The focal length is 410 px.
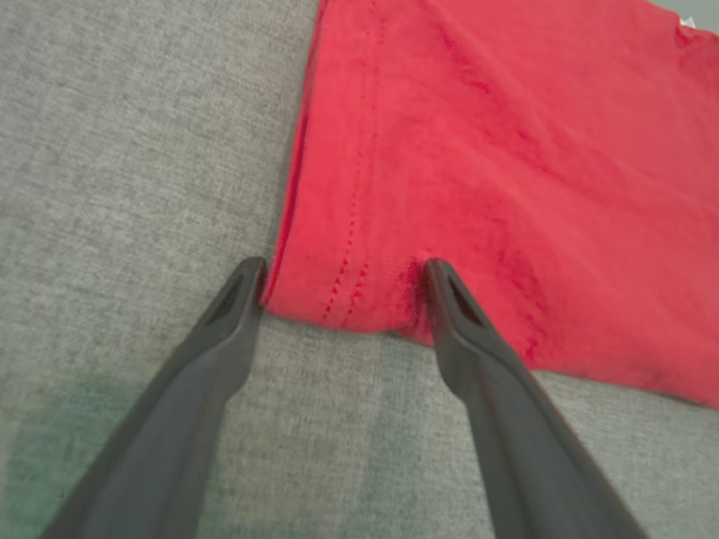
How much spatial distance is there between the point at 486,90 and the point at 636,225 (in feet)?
0.270

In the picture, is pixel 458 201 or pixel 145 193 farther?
pixel 458 201

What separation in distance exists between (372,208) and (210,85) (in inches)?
2.08

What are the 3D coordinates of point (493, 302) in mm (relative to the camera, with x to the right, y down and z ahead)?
(39, 9, 121)

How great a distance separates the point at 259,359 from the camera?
0.304 ft

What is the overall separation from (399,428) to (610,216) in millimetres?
114

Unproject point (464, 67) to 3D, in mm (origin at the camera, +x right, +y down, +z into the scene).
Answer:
(34, -66, 131)

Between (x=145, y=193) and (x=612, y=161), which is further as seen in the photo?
(x=612, y=161)

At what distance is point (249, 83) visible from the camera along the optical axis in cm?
10.6

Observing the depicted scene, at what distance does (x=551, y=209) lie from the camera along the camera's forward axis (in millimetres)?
139

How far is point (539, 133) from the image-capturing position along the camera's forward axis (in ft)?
0.464

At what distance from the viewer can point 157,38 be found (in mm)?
97

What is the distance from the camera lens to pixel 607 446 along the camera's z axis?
0.135m

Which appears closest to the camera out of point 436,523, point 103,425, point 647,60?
point 103,425

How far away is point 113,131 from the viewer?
0.289 ft

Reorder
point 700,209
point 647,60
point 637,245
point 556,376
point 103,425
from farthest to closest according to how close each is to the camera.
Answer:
1. point 647,60
2. point 700,209
3. point 637,245
4. point 556,376
5. point 103,425

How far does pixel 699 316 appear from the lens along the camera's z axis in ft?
0.517

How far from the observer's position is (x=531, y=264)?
122mm

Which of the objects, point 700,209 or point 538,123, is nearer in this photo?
point 538,123

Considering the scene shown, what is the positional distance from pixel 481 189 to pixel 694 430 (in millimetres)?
125

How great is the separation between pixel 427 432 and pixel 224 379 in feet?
0.190

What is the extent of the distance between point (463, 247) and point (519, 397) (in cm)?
5.6

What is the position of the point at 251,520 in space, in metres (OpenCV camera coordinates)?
(-0.023, 0.053, 0.086)
